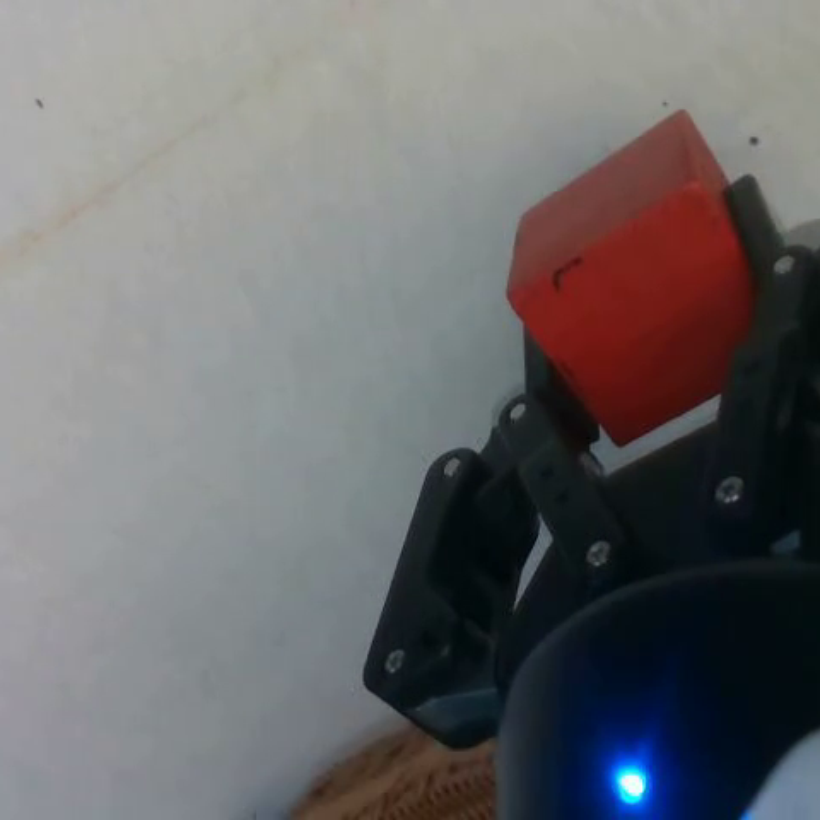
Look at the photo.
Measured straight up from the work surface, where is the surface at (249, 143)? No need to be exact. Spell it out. zero inches
